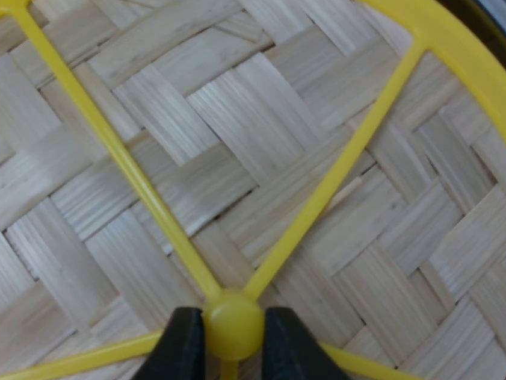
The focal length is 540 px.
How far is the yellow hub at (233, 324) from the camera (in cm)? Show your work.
True span ~ 1.6 cm
Edge pixels: (230, 289), (238, 361)
Apparent span = sqrt((238 - 230)**2 + (361 - 289)**2) = 72 px
Distance = focal length * true span / apparent span = 540 * 1.6 / 72 = 12.0 cm
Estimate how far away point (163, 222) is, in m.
0.131
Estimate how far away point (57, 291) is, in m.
0.128
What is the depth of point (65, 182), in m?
0.133
